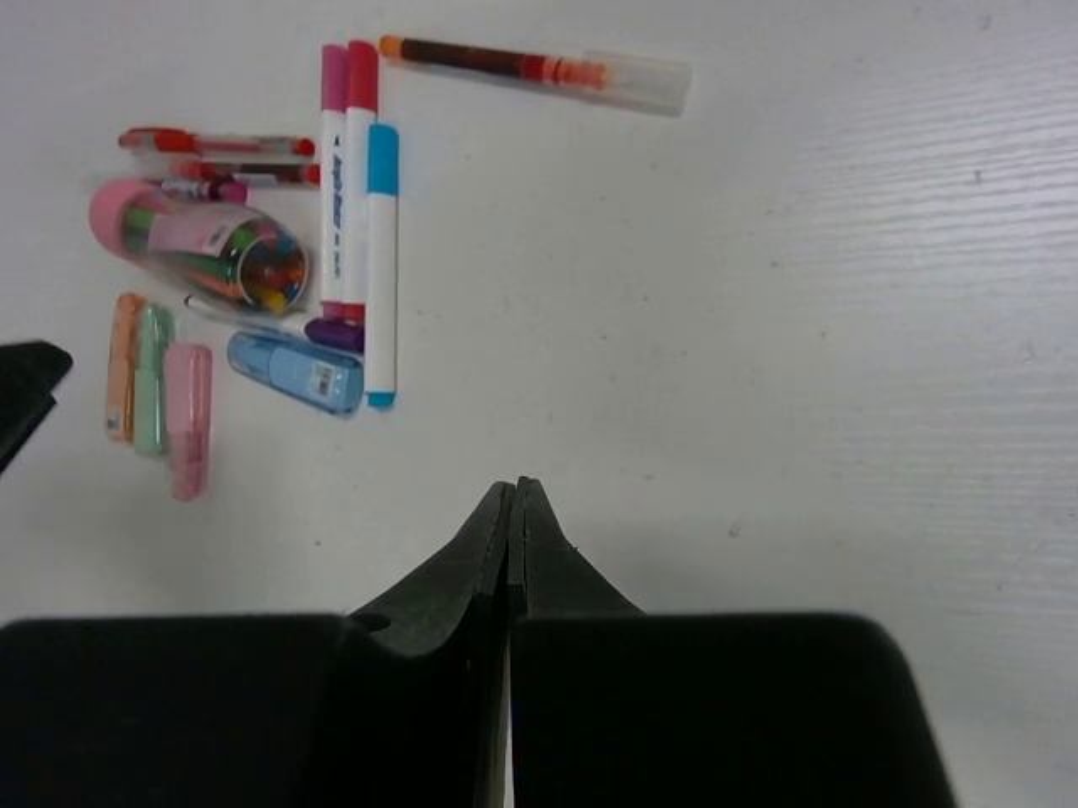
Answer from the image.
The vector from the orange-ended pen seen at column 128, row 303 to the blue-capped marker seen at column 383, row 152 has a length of 19.3 centimeters.
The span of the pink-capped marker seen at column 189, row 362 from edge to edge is 2.3 centimeters.
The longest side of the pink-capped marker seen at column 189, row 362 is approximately 8.3 centimeters.
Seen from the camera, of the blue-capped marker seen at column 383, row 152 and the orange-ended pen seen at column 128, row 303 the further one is the orange-ended pen.
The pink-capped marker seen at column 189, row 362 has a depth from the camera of 34.6 centimeters.
